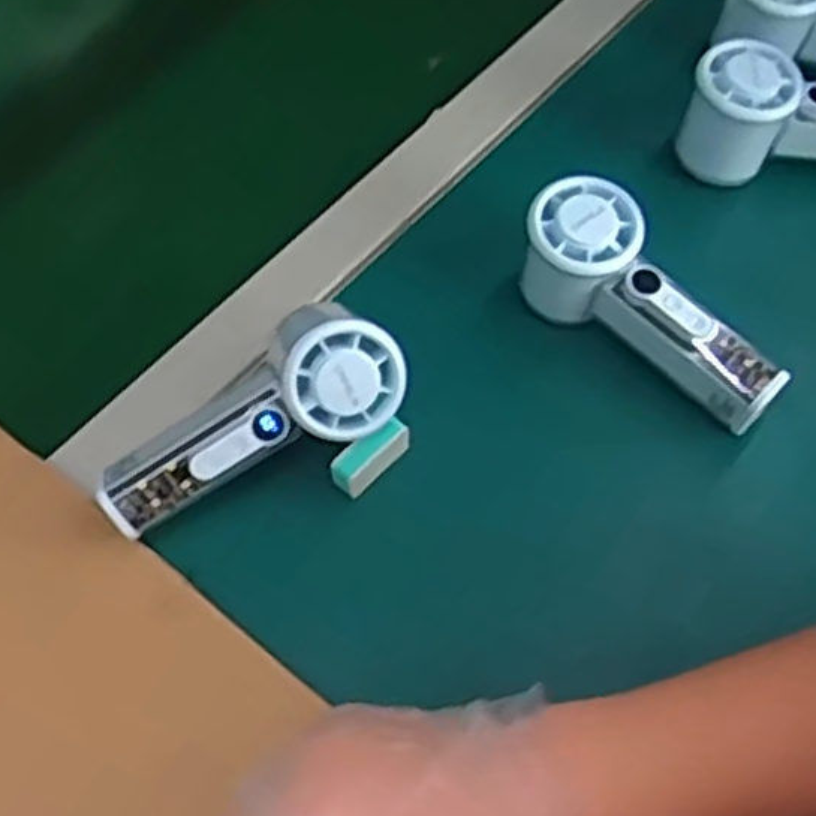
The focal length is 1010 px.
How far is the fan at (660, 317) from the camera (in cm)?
51.9
